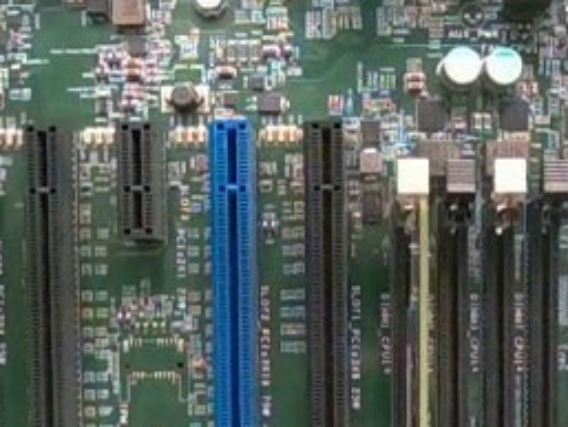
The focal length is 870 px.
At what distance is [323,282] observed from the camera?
0.197m

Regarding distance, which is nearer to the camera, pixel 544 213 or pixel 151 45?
pixel 544 213

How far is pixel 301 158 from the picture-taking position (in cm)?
20.4

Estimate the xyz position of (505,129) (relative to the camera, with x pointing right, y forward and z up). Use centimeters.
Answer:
(5.1, 20.1, 1.9)

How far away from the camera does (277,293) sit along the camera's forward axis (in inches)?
7.90

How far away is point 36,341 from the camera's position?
0.658 ft

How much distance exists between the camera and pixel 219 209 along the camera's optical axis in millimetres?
196

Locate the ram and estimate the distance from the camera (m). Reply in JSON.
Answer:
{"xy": [425, 405], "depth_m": 0.186}

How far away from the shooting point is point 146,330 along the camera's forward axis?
0.202 metres

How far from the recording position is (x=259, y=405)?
19.7 centimetres

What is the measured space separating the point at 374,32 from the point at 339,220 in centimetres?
4.4

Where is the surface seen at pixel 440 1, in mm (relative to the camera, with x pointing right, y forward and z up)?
(36, 205, 48)

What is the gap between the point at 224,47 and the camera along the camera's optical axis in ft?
0.681

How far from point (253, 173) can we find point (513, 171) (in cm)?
5.9

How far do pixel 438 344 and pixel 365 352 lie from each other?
17 millimetres

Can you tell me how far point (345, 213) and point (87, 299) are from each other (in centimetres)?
6.3
